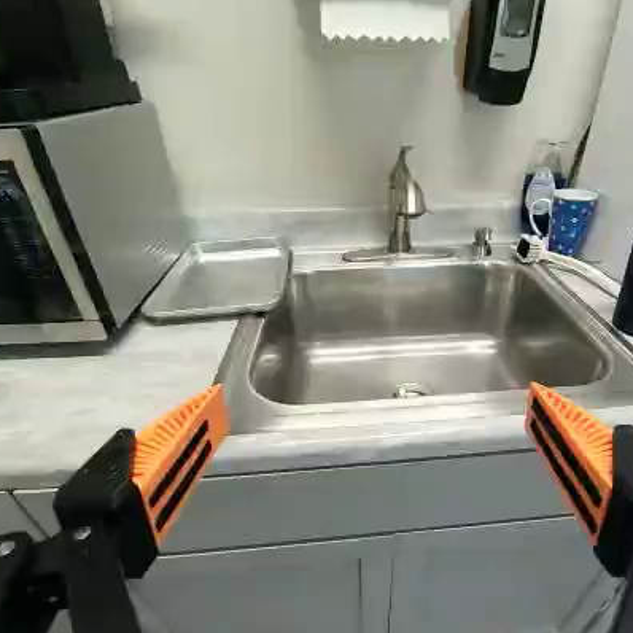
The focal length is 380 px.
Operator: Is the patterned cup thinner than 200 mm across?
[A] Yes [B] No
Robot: A
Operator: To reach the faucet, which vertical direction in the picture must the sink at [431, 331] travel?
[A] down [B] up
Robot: B
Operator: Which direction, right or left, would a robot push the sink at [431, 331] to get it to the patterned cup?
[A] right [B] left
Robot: A
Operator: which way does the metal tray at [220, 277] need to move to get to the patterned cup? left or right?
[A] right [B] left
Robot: A
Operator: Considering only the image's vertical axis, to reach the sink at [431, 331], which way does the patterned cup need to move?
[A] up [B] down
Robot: B
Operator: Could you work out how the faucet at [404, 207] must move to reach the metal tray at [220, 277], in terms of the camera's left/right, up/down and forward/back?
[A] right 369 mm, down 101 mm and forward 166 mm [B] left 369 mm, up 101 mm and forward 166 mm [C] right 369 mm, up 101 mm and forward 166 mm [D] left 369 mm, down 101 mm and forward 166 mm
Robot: D
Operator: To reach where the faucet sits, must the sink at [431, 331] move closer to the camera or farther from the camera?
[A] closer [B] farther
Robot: A
